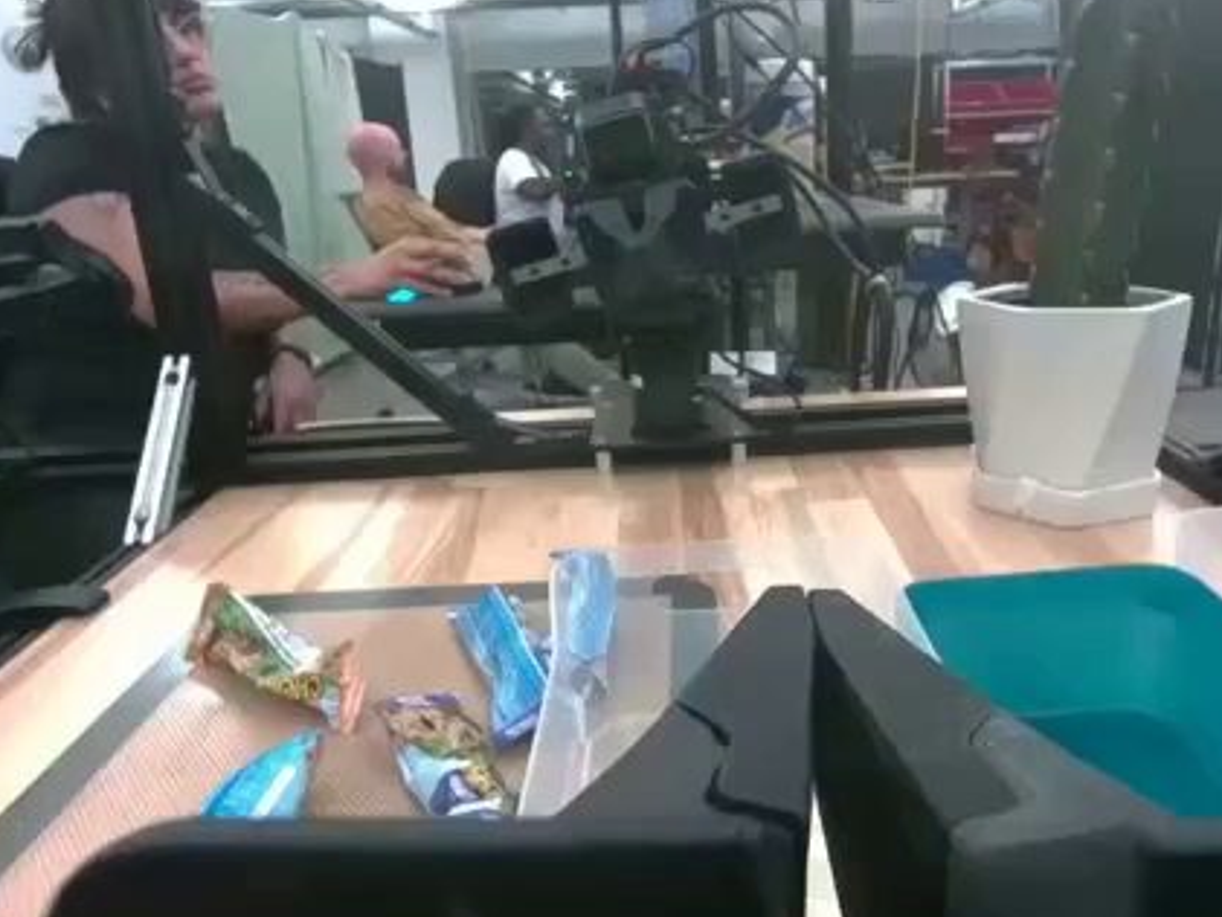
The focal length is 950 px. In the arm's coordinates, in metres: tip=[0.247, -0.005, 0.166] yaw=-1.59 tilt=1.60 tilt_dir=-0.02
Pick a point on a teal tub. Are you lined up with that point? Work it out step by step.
Teal tub: at (1107, 648)
Where the gripper would land if it went straight down: below the image
Error right in the image ≈ 0.161 m
Error up in the image ≈ 0.261 m
Image right, in the arm's axes = (cos(yaw), sin(yaw)) = (cos(-1.59), sin(-1.59)) = (-0.019, -1.000)
Image up, in the arm's axes = (-sin(yaw), cos(yaw)) = (1.000, -0.019)
Move = error right × image right + error up × image up = 0.161 × (-0.019, -1.000) + 0.261 × (1.000, -0.019) = (0.258, -0.166) m
Target = tip + move = (0.247, -0.005) + (0.258, -0.166) = (0.505, -0.171) m
Length of the move = √(0.258² + (-0.166)²) = 0.307 m
Lined up (within 0.02 m)? 0.307 ≥ 0.02, so no
